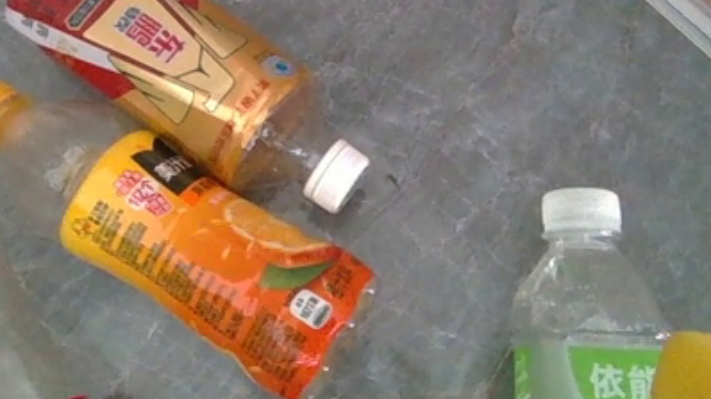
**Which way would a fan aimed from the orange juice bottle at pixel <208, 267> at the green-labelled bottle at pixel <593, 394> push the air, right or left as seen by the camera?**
Right.

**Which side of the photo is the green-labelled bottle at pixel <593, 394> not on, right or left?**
Left.

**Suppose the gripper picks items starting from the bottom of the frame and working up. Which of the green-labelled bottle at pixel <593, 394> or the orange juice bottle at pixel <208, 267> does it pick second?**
The orange juice bottle.

